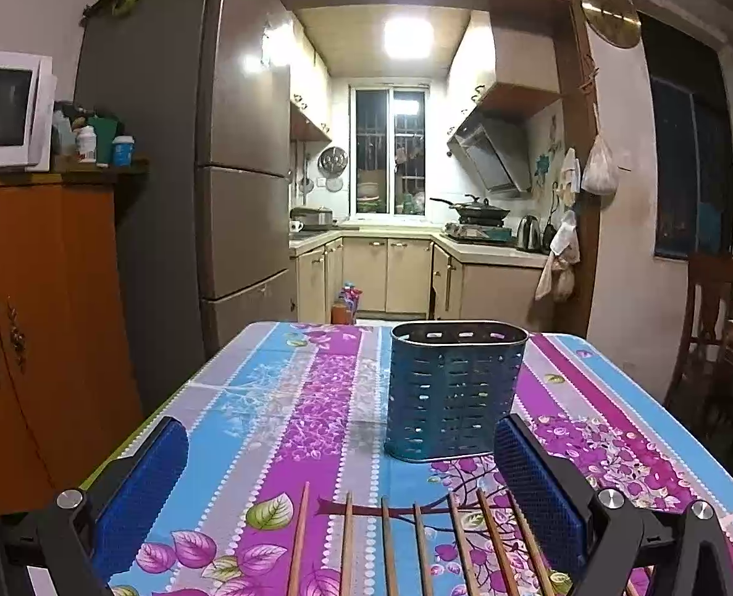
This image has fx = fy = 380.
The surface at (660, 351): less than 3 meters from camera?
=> yes
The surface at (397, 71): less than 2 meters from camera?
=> no
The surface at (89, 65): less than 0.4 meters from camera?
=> no
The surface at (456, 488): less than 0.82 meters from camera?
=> yes
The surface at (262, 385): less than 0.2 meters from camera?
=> no
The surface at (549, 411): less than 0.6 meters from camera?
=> yes
